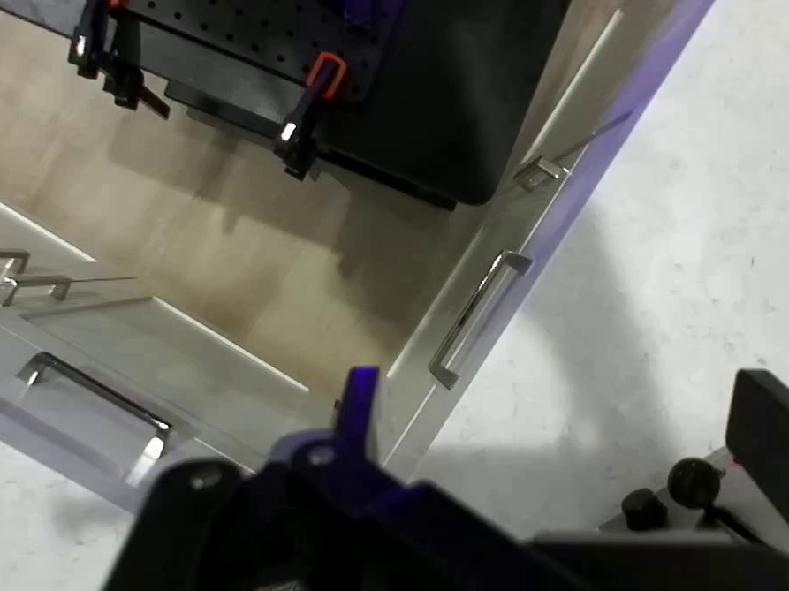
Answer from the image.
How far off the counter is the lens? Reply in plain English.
It's 47.1 cm up.
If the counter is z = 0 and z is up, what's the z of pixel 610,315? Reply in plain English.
It's 0.0 cm up.
